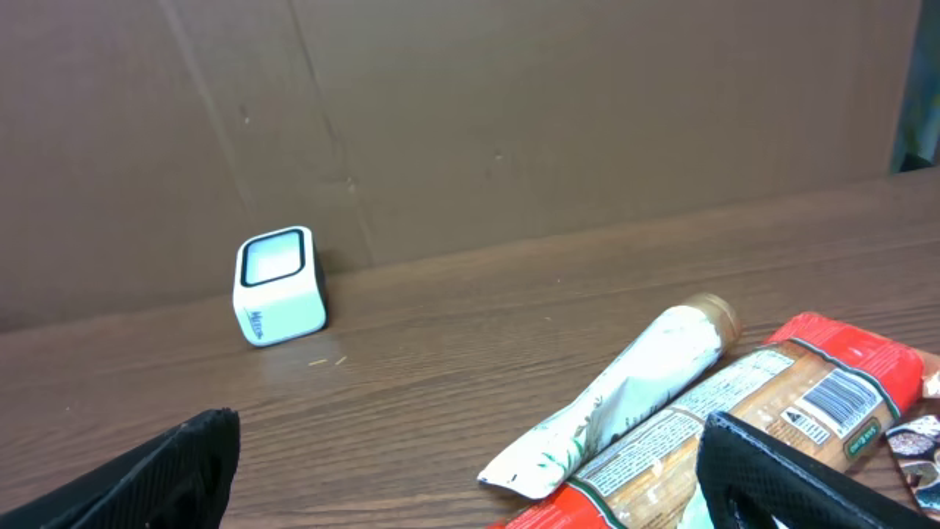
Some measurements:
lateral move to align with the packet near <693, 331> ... right by 158 millimetres
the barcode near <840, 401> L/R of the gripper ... right
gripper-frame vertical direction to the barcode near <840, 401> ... down
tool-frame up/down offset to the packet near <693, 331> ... down by 110 millimetres
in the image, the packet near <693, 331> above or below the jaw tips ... above
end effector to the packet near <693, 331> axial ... 210 millimetres
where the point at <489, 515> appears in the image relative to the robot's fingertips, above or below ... below
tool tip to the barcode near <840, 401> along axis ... 141 millimetres
